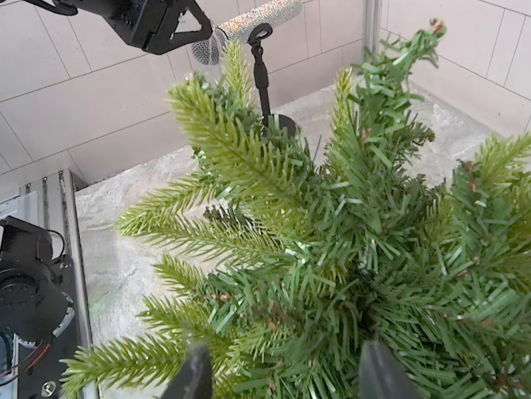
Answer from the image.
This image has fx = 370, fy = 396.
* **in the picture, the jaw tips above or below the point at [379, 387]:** Above.
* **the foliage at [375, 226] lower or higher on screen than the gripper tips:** Higher.
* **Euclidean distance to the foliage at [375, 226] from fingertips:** 0.086 m.
